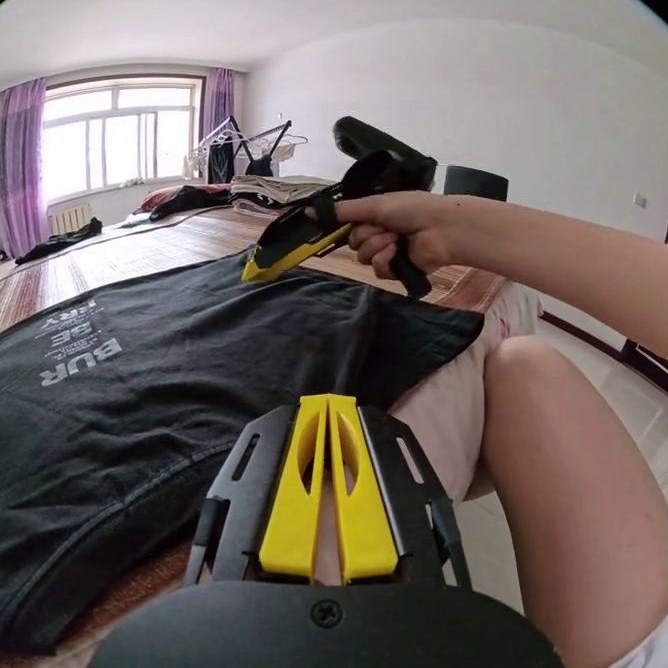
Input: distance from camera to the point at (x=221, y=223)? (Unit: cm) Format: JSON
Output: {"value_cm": 105.5}
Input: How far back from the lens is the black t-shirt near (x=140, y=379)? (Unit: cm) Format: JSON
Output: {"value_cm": 23.0}
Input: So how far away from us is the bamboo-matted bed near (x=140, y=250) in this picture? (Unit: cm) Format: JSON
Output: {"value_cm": 75.5}
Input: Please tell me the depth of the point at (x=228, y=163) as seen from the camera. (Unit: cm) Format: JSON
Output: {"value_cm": 303.9}
